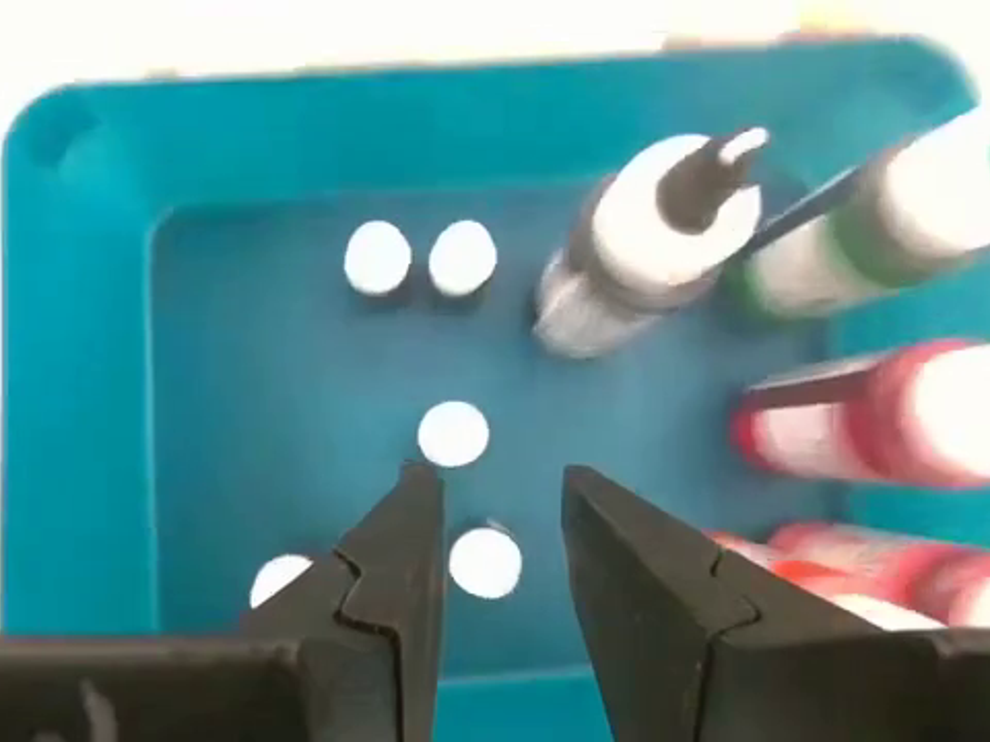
**Question:** To spot the blue rectangular plastic tray at [219, 394] near the beginning of an edge-to-edge sweep of the photo, should the sweep begin at the left or right edge?
**Answer:** left

**Question:** With the least rotation, the arm should get the blue rectangular plastic tray at [219, 394] off the edge of the image. Should the camera yaw left or right?
**Answer:** right

